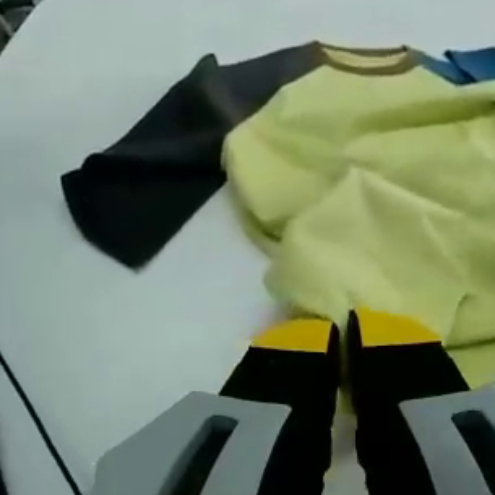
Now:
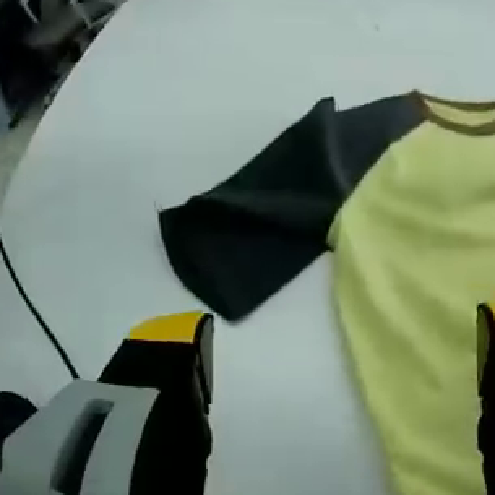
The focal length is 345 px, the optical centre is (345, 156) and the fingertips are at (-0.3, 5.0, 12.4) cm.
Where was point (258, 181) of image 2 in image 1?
[150, 133]
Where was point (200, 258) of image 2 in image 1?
[102, 213]
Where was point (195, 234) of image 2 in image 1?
[95, 191]
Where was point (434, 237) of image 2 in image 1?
[329, 165]
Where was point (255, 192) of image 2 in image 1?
[149, 143]
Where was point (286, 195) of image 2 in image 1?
[179, 142]
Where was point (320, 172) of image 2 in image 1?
[209, 118]
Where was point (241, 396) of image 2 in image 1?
[146, 343]
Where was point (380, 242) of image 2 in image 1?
[272, 173]
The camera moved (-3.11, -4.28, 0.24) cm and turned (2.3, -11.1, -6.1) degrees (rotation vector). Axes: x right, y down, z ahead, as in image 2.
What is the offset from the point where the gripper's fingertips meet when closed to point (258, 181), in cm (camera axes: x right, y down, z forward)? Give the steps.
Match in image 1: (150, 133)
Lens distortion: too large to triangulate
Estimated depth ≈ 26.7 cm
Right of the camera ≈ -6.9 cm
Down from the camera ≈ 1.9 cm
From the fingertips = (right, down, depth) - fingertips = (-6.9, 1.9, 26.7) - (-0.3, 5.0, 12.4) = (-6.6, -3.1, 14.3) cm
Between the fingers? no
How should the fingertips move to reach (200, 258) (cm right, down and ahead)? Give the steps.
Match in image 1: (102, 213)
Lens distortion: too large to triangulate
Estimated depth ≈ 21.3 cm
Right of the camera ≈ -9.9 cm
Down from the camera ≈ 6.9 cm
From the fingertips = (right, down, depth) - fingertips = (-9.9, 6.9, 21.3) - (-0.3, 5.0, 12.4) = (-9.6, 1.9, 8.9) cm
Between the fingers? no
